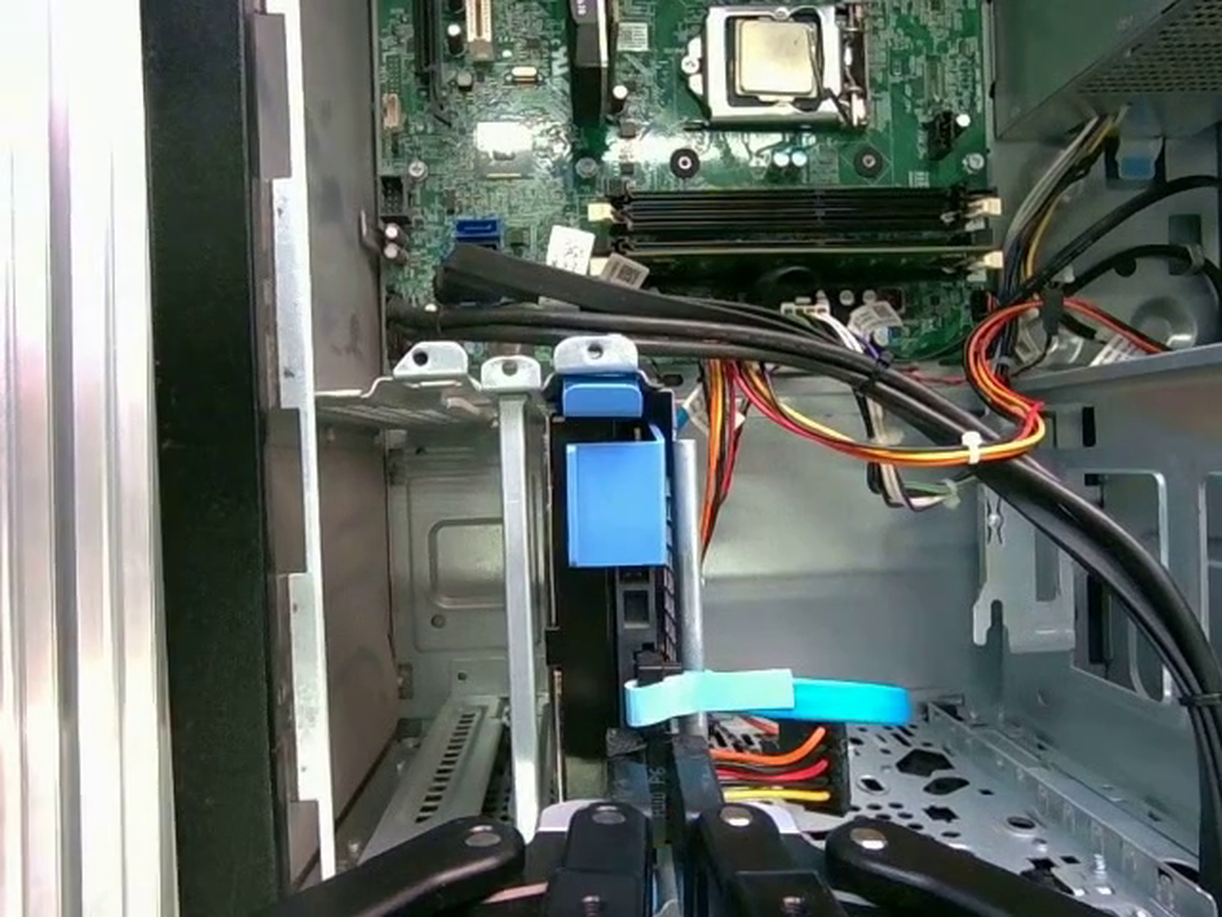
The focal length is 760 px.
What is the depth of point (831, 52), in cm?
29.7
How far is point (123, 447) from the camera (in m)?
0.307
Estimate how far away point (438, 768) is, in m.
0.241
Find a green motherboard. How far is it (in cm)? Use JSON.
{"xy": [489, 144], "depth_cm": 29.6}
